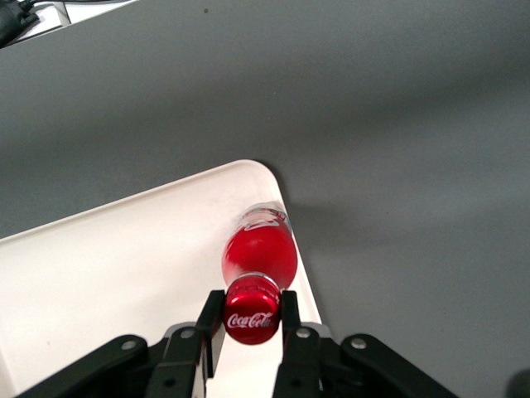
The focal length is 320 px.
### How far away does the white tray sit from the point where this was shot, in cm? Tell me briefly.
I'd say 33.2 cm.

